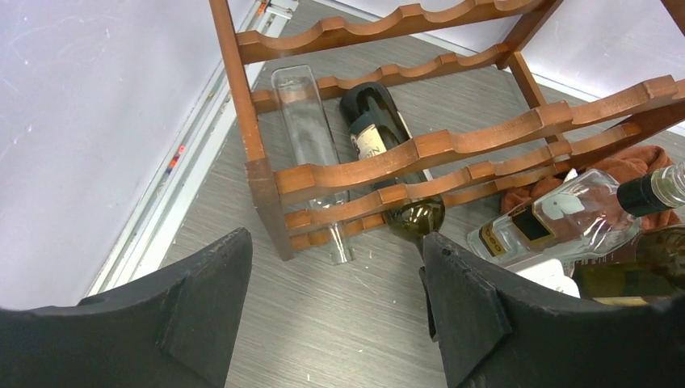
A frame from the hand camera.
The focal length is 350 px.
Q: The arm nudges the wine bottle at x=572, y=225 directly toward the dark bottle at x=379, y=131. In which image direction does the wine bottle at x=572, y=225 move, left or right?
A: Left
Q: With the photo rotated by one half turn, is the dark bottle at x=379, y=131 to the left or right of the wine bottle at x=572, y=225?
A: Right
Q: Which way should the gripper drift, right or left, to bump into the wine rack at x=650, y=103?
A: Right
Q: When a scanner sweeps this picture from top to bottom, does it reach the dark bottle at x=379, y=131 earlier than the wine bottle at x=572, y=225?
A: Yes
